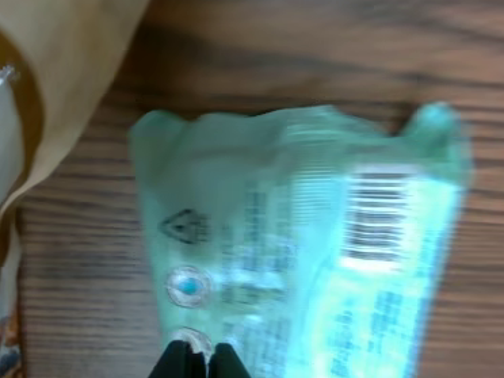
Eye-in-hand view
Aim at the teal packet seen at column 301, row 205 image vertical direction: Up
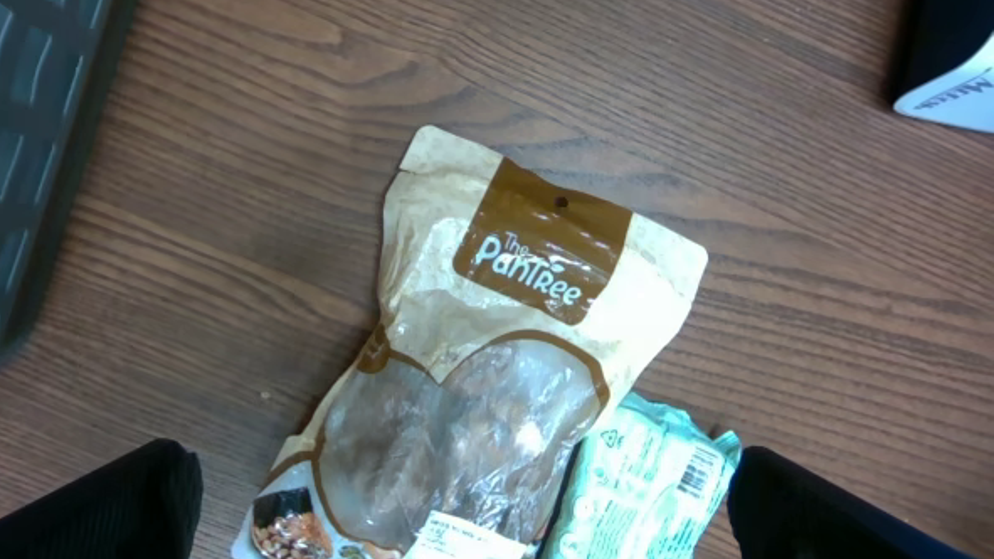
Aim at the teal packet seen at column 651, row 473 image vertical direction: Down
